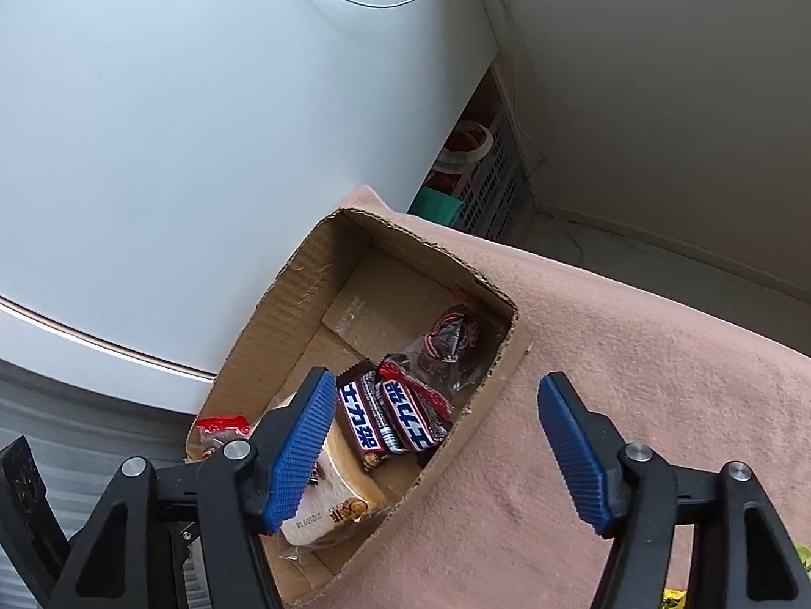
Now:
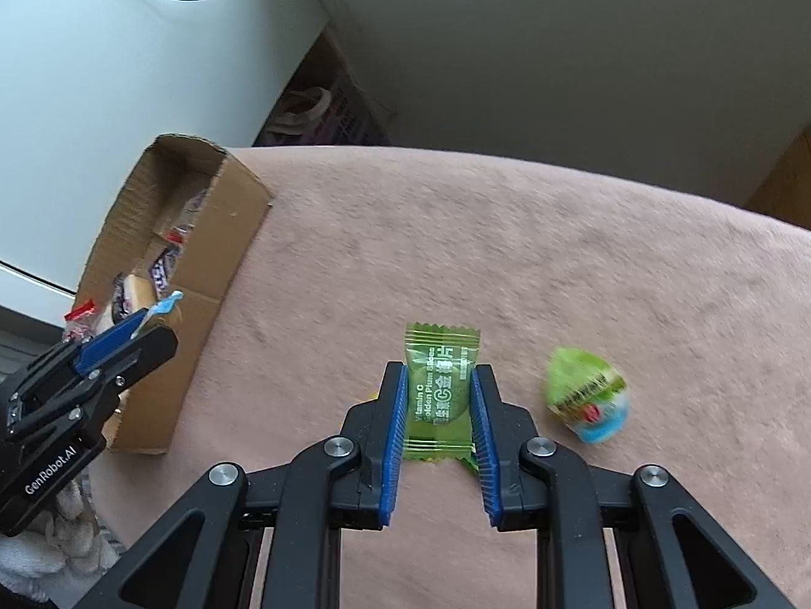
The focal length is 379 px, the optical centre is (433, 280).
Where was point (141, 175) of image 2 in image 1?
[313, 252]
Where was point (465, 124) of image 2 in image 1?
[617, 185]
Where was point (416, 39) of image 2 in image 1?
[595, 93]
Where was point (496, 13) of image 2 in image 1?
[690, 88]
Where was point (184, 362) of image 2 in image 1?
[400, 522]
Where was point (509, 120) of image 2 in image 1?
[664, 191]
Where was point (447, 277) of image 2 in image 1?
hidden
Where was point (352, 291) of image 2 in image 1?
hidden
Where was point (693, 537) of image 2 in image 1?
on the gripper
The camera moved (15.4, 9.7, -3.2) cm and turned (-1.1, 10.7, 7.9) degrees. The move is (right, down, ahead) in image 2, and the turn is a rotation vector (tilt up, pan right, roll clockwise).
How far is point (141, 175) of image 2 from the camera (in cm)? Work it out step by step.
Match in image 1: (313, 252)
Lens distortion: too large to triangulate
Depth ≈ 29.1 cm
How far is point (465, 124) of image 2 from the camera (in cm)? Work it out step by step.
Match in image 1: (617, 185)
Lens distortion: too large to triangulate
Depth ≈ 83.3 cm
